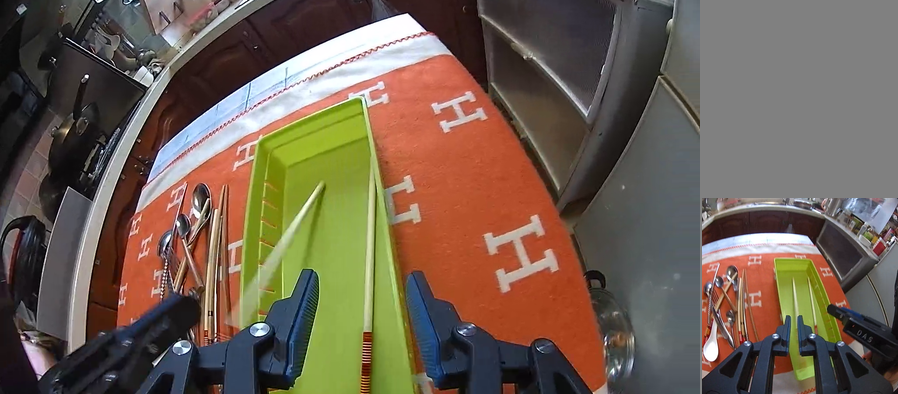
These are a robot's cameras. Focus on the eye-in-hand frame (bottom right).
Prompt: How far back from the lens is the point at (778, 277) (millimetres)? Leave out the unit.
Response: 264

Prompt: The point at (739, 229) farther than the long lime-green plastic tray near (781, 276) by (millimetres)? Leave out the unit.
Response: 274

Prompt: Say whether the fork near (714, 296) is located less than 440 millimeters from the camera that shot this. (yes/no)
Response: yes

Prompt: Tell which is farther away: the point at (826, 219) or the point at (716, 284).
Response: point at (826, 219)

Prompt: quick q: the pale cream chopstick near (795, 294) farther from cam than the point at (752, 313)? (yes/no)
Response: yes

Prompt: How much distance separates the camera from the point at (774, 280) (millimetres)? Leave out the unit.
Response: 257

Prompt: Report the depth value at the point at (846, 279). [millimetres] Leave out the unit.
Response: 650

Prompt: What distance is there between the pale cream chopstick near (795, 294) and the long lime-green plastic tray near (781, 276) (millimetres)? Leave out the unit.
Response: 71

